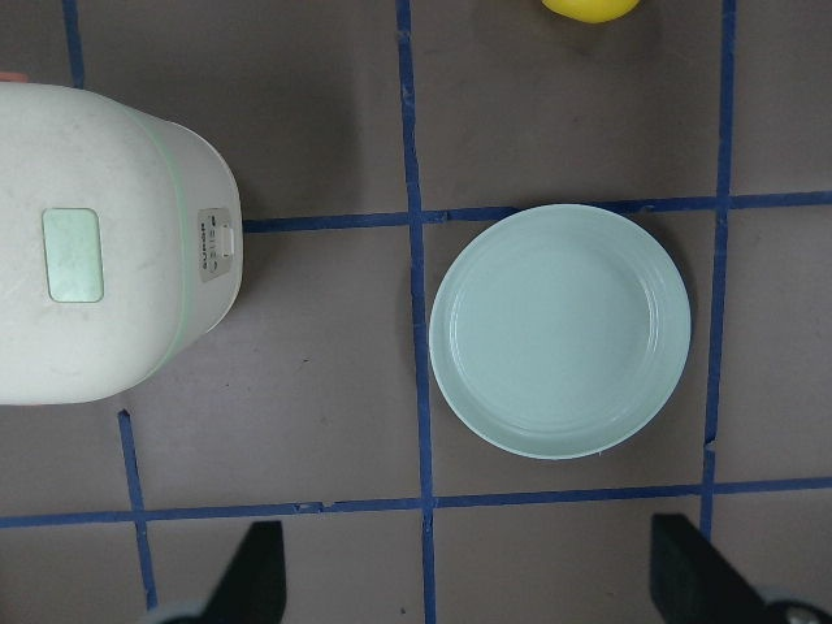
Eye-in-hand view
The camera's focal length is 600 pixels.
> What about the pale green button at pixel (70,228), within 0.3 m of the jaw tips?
Yes
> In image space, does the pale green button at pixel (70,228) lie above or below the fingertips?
Above
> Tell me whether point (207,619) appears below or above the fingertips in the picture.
Below
